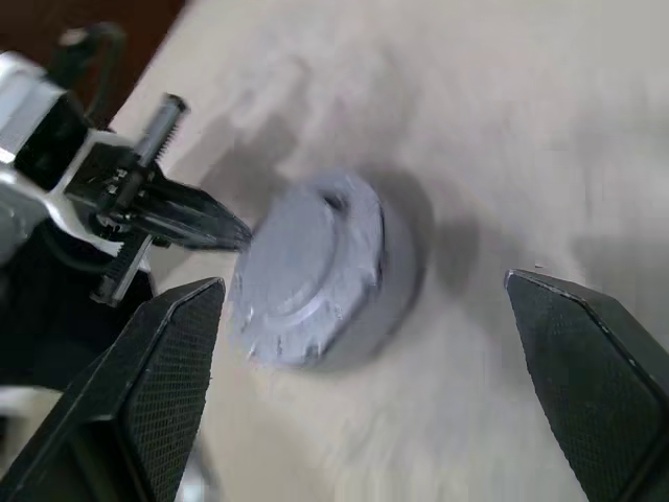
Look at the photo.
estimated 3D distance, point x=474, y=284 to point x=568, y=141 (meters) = 0.066
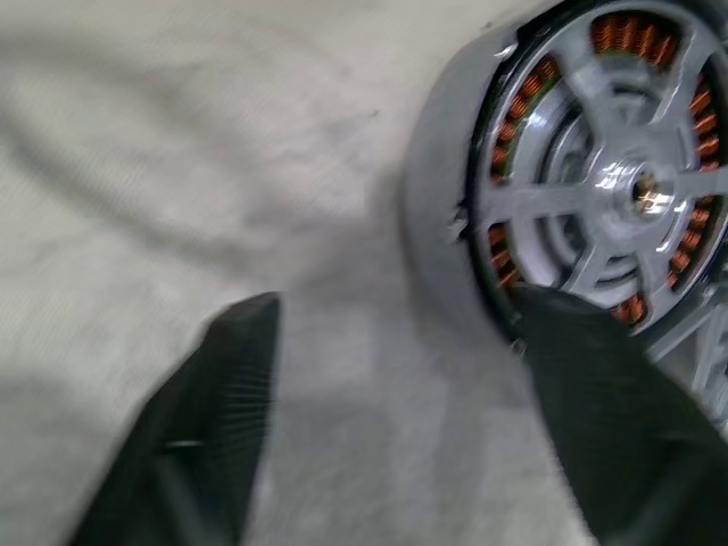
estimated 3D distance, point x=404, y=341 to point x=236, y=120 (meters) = 0.070
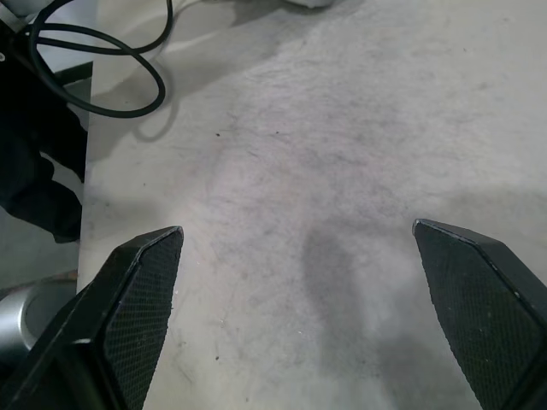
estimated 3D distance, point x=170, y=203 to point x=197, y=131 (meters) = 0.065
